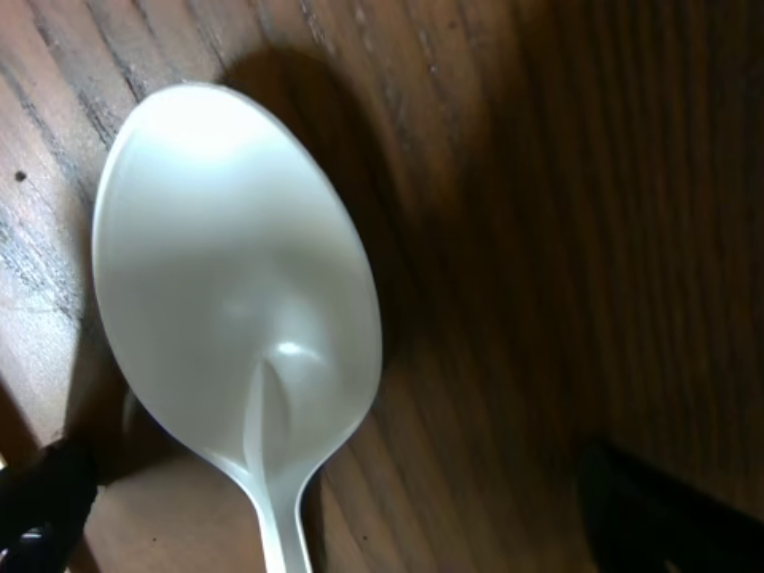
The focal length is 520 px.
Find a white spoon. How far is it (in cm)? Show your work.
Position in the image: (234, 284)
Endpoints: (141, 104), (321, 464)
Size in the image = sqrt((321 - 141)**2 + (464 - 104)**2) = 402 px
True size ~ 6.2 cm
Distance from the camera = focal length * true size / size in the image = 520 * 6.2 / 402 = 8.0 cm
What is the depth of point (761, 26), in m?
0.064
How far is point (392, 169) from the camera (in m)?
0.072
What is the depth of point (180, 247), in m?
0.072
